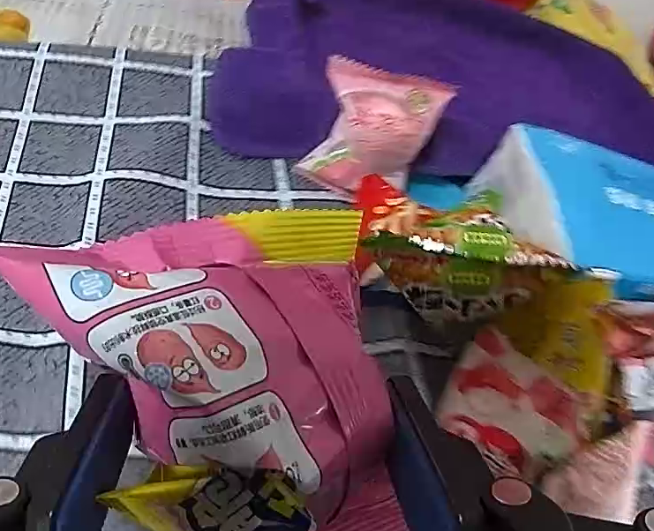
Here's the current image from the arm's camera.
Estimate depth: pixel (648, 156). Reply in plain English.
The range from the camera to pixel (648, 156) is 37.8 cm.

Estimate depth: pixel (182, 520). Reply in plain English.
The range from the camera to pixel (182, 520) is 9.3 cm.

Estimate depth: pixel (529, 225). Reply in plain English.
The range from the camera to pixel (529, 225) is 23.2 cm.

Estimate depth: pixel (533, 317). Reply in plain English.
The range from the camera to pixel (533, 317) is 19.6 cm.

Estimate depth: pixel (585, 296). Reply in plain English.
The range from the camera to pixel (585, 296) is 18.4 cm.

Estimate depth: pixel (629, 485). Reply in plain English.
The range from the camera to pixel (629, 485) is 18.2 cm.

